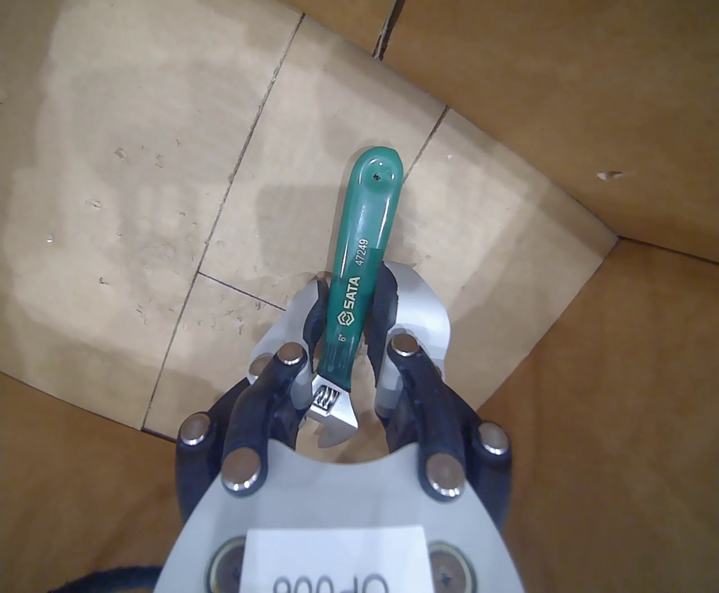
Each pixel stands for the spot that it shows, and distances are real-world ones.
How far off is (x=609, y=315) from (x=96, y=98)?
237mm

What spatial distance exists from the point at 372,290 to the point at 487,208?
0.212ft

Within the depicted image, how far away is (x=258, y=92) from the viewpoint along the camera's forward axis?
3.89 inches

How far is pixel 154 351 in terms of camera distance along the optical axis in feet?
0.45

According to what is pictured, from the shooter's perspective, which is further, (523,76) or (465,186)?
(465,186)

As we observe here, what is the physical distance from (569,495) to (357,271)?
0.13 meters

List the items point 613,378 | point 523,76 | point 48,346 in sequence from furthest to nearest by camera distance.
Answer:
1. point 48,346
2. point 613,378
3. point 523,76

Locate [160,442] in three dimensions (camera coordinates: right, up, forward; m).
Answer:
(-0.108, -0.089, 0.155)

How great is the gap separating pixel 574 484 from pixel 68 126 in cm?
25.1

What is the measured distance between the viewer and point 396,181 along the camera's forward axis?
0.339 feet

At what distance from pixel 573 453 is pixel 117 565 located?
0.20 metres

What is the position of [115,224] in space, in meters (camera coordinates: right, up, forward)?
(-0.100, 0.029, 0.114)

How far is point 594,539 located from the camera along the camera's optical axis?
8.5cm

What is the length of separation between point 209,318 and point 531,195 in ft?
0.53

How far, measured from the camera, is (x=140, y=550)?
0.367ft

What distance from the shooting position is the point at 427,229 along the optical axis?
0.396 feet

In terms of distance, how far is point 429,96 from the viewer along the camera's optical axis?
0.10 meters

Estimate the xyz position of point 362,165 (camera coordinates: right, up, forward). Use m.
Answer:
(0.006, 0.048, 0.101)

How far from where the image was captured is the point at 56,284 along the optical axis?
0.12 meters

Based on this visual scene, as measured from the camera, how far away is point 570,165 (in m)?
0.09

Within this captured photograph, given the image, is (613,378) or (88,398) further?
(88,398)

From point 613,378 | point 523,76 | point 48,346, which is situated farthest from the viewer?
point 48,346
